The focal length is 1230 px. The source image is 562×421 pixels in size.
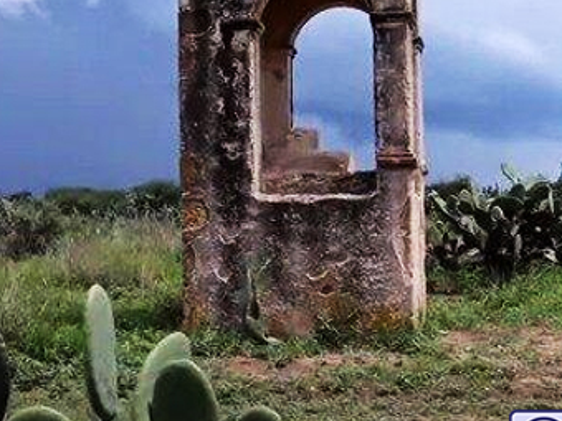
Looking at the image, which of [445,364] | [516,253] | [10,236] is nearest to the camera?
[445,364]

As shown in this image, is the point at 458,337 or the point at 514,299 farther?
the point at 514,299

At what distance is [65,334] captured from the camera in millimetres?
8507

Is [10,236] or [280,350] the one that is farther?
[10,236]

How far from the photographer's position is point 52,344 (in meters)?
8.35

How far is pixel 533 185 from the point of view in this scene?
13.4m

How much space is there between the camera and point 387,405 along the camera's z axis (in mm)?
6923

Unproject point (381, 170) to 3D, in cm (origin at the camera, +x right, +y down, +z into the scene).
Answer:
(74, -29, 910)

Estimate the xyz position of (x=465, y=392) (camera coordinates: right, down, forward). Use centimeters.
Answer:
(107, 105, 716)

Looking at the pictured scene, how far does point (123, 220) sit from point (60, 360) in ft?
33.1

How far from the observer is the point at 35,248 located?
56.6ft

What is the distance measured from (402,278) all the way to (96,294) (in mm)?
6391

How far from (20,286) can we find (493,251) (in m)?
5.11

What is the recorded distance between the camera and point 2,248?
16041 mm

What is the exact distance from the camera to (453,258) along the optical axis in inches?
523

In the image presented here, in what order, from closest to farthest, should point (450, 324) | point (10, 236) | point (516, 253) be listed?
1. point (450, 324)
2. point (516, 253)
3. point (10, 236)

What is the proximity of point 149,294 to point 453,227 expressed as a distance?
3826mm

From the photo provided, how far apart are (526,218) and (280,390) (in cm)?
649

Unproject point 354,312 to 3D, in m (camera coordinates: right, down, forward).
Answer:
(0.54, 0.75, 9.02)

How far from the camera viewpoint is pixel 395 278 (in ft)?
29.5

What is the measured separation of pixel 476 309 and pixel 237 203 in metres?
2.55

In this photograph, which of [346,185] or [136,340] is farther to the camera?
[346,185]

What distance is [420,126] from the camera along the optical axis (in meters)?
10.1
